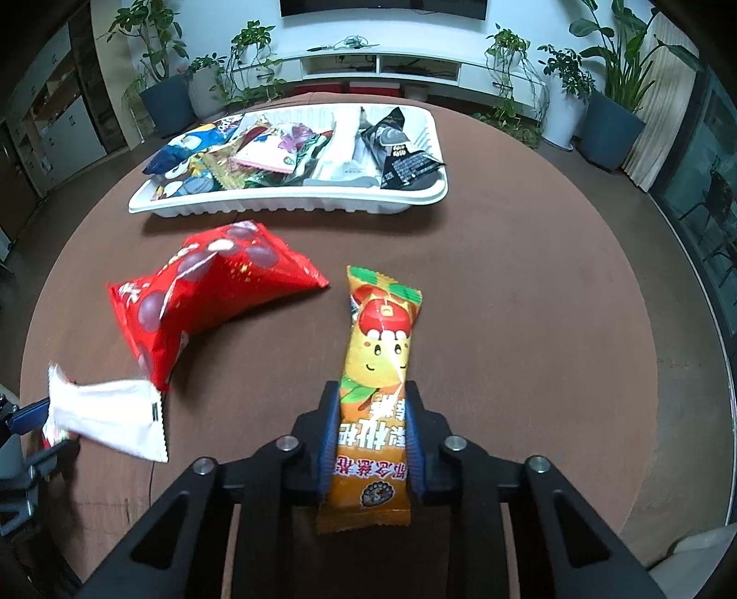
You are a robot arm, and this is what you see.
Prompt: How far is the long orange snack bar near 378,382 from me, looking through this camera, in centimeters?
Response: The camera is 9.4 cm from the long orange snack bar near 378,382.

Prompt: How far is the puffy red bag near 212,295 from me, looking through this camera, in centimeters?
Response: The camera is 12.1 cm from the puffy red bag near 212,295.

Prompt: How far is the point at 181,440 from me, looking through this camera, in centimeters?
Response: The camera is 11.3 cm from the point at 181,440.

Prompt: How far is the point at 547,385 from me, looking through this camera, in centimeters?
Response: The camera is 12.7 cm from the point at 547,385.

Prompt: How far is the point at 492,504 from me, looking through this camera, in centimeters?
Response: The camera is 5.1 cm from the point at 492,504.

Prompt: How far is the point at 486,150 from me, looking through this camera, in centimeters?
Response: The camera is 25.8 cm from the point at 486,150.

